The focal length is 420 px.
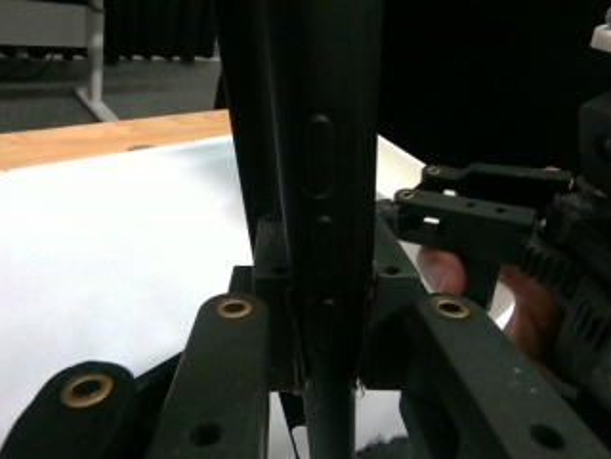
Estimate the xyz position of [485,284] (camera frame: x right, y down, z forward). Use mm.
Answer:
(69, 21, 163)

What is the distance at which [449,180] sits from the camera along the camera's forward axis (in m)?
0.171

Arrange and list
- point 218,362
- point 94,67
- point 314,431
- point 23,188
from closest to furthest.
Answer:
point 218,362, point 314,431, point 23,188, point 94,67

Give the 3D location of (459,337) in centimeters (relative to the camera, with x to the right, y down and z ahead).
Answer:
(2.3, 1.6, 6.4)

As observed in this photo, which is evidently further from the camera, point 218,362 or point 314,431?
point 314,431

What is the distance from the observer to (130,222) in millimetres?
344

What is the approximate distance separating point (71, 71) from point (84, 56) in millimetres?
173

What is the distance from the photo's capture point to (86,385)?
5.7 centimetres

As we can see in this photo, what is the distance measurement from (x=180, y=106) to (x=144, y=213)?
72.70 inches

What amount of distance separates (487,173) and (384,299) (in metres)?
0.107

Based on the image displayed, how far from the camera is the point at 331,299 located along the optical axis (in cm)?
7.8

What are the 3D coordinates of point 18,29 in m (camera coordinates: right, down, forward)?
(-1.007, -0.700, 1.378)

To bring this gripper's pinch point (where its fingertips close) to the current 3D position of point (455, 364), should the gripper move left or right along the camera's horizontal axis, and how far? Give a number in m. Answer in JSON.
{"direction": "right", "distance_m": 0.019}

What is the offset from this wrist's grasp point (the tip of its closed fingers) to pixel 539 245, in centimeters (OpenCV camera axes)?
(7.3, -0.2, 2.5)

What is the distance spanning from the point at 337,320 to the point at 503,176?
4.44 inches

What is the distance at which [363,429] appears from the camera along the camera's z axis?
0.878 ft

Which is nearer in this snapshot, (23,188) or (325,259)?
(325,259)

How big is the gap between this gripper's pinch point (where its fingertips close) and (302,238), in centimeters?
4.3

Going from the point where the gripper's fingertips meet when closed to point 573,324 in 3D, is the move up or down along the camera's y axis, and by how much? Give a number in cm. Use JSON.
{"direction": "down", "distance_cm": 1.9}

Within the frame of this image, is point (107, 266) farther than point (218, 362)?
Yes

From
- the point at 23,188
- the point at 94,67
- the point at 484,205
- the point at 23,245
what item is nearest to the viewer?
the point at 484,205

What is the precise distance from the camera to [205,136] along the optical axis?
54.4 cm

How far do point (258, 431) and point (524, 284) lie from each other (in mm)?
151

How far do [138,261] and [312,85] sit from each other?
11.47 inches

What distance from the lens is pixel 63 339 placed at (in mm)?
244

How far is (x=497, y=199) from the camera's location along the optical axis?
165 mm

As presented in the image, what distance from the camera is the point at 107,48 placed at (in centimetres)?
208.8
